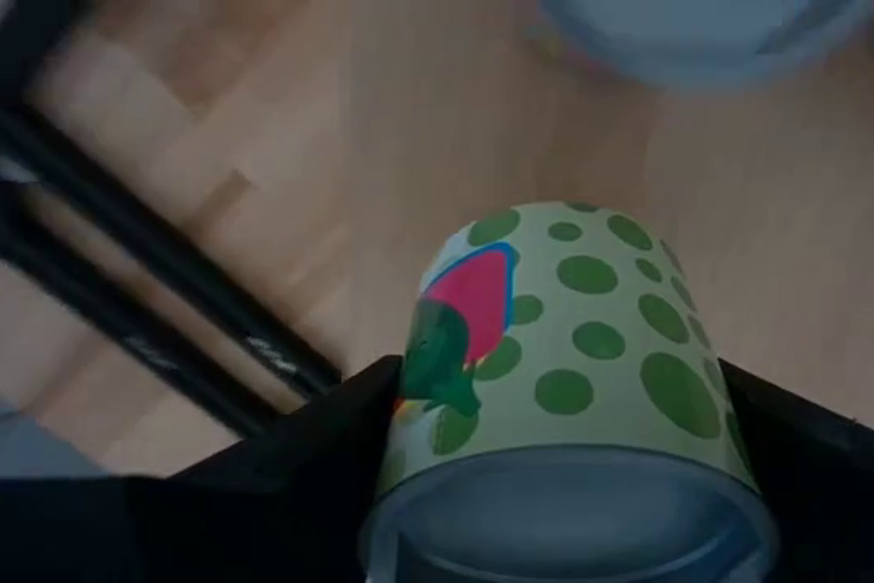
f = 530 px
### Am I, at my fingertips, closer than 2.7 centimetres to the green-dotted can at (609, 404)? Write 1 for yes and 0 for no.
0

